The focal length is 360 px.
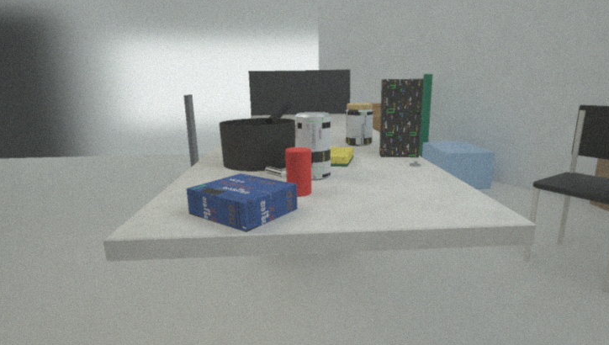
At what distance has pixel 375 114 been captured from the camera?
2.484m

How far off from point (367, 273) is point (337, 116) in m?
0.853

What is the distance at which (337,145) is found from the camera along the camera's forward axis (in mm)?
1053

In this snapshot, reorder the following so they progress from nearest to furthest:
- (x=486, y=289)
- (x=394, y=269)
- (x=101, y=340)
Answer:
(x=101, y=340)
(x=486, y=289)
(x=394, y=269)

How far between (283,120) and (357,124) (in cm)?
23.9

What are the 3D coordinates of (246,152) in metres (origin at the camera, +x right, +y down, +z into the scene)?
(-0.120, -0.041, 0.752)

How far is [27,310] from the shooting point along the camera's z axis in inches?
66.88

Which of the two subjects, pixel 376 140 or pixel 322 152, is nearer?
pixel 322 152

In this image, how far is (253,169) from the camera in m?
0.759

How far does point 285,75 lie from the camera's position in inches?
78.62

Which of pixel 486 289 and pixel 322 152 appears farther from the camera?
pixel 486 289

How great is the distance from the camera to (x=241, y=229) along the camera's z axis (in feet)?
1.491

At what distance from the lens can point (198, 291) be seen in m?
1.812

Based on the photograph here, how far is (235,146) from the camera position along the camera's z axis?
2.482 feet

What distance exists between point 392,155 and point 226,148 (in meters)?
0.387

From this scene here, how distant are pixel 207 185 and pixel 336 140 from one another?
679mm

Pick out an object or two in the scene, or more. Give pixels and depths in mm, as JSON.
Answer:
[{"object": "can", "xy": [315, 140], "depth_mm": 659}, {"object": "jar", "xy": [359, 124], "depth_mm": 1008}, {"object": "box", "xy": [400, 118], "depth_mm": 843}]

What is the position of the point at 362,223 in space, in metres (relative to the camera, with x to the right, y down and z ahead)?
(0.077, 0.066, 0.470)
